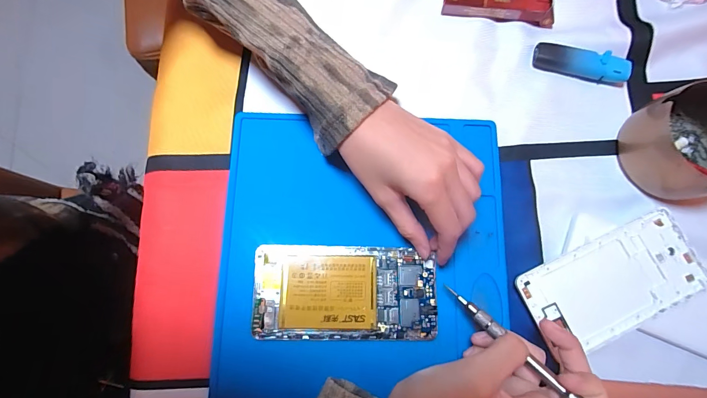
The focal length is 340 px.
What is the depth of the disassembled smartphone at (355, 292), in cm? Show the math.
Edge pixels: (252, 292), (436, 293)
True size parallel to the image plane ≈ 14.3 cm
Size in pixels = √((436 - 252)² + (293 - 292)²) = 184 px
Distance from the camera = focal length × true size / size in pixels = 340 × 14.3 / 184 = 26.4 cm
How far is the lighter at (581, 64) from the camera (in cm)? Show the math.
Edge pixels: (532, 57), (631, 71)
True size parallel to the image plane ≈ 9.2 cm
Size in pixels = √((631 - 532)² + (71 - 57)²) = 100 px
Distance from the camera = focal length × true size / size in pixels = 340 × 9.2 / 100 = 31.3 cm
